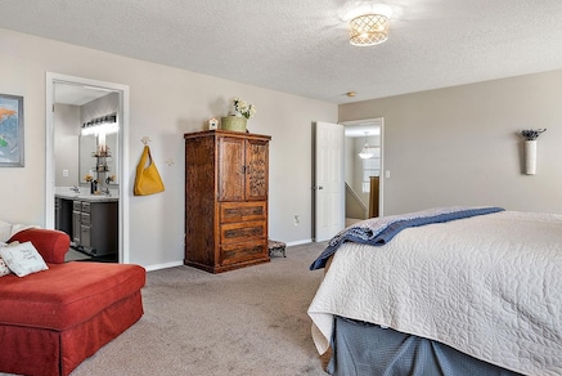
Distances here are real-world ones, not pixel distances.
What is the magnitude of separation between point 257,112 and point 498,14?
10.4ft

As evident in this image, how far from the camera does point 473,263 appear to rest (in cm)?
177

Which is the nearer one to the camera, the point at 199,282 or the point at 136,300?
the point at 136,300

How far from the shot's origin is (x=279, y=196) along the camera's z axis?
586 cm

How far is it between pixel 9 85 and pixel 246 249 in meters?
2.95

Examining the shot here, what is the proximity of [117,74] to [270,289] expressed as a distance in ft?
9.18

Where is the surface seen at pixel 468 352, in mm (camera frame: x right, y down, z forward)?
(810, 710, 1724)

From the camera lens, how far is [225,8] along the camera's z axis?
2826mm

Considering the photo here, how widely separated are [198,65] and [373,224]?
308 centimetres

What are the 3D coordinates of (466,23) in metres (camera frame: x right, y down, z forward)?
(1.54, -1.38, 3.24)

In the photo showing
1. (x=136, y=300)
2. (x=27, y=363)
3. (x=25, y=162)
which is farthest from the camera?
(x=25, y=162)

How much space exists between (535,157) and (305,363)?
419 cm

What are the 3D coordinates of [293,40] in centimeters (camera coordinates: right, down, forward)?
(11, -140, 356)

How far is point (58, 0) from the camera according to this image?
8.64ft

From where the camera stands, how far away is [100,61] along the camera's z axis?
383 centimetres

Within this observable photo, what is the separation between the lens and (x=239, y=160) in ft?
14.8

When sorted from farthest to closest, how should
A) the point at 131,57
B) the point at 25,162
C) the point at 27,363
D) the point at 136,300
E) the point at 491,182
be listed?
the point at 491,182 → the point at 131,57 → the point at 25,162 → the point at 136,300 → the point at 27,363

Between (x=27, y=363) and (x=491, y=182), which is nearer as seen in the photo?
(x=27, y=363)

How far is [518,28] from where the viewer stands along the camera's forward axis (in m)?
3.39

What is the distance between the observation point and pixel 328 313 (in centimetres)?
210

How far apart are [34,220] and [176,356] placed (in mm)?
2143

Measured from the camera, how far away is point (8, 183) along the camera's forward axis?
325cm

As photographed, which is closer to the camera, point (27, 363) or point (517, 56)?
point (27, 363)
